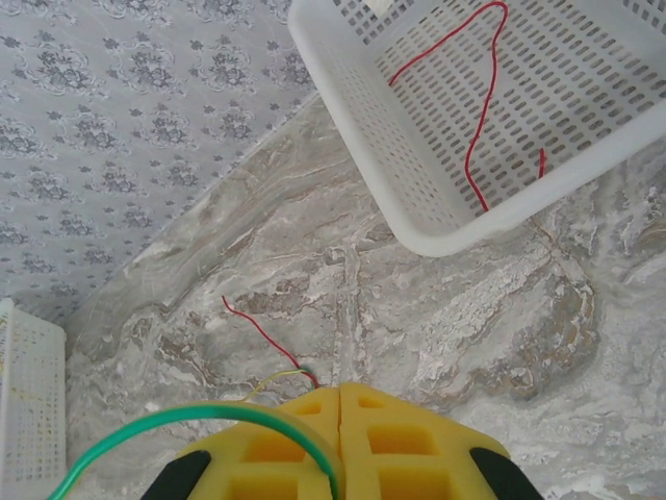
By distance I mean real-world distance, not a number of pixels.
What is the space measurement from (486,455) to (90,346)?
78.2cm

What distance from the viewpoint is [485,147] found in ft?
1.222

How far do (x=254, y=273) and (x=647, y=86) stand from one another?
426 mm

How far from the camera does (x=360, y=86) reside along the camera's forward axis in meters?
0.420

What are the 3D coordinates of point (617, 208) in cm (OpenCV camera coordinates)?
(21.6, -3.2, 30.7)

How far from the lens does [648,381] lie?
27.1cm

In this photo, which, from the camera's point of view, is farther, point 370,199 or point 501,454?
point 370,199

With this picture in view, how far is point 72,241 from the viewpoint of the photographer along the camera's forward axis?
63.7cm

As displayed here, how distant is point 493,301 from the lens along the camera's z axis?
341 mm

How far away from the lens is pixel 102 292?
716 millimetres

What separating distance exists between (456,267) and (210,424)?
0.346m

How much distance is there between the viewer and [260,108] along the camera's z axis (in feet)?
1.799

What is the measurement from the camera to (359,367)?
396mm

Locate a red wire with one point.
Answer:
[485,99]

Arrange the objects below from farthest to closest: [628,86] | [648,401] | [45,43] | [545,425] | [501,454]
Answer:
[45,43], [628,86], [545,425], [648,401], [501,454]

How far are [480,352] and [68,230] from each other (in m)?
0.609

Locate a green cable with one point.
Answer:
(208,414)

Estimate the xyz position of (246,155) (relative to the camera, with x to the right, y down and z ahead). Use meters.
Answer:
(-0.128, -0.137, 0.587)
